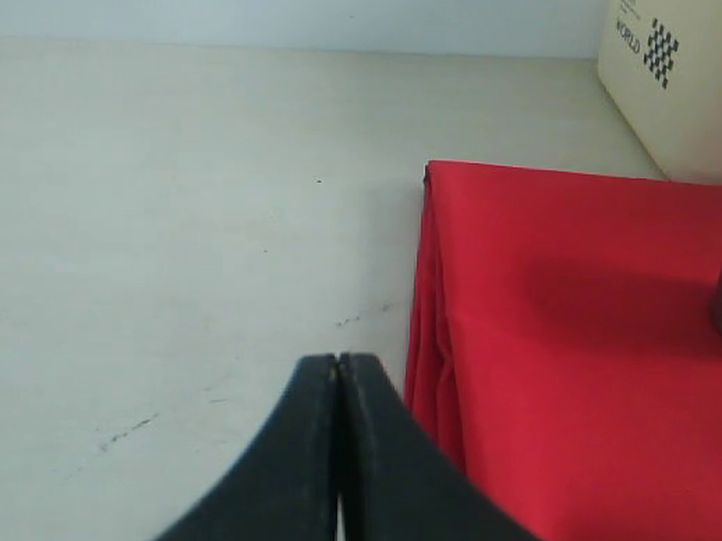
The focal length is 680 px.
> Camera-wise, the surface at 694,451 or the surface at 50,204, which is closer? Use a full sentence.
Between the surface at 694,451 and the surface at 50,204, the lens is nearest to the surface at 694,451.
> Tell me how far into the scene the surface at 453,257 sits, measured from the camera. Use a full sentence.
The depth of the surface at 453,257 is 15.2 inches.
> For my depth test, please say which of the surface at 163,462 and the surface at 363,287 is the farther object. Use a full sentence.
Between the surface at 163,462 and the surface at 363,287, the one lying at greater depth is the surface at 363,287.
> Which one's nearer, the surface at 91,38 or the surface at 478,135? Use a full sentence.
For the surface at 91,38 versus the surface at 478,135, closer to the camera is the surface at 478,135.
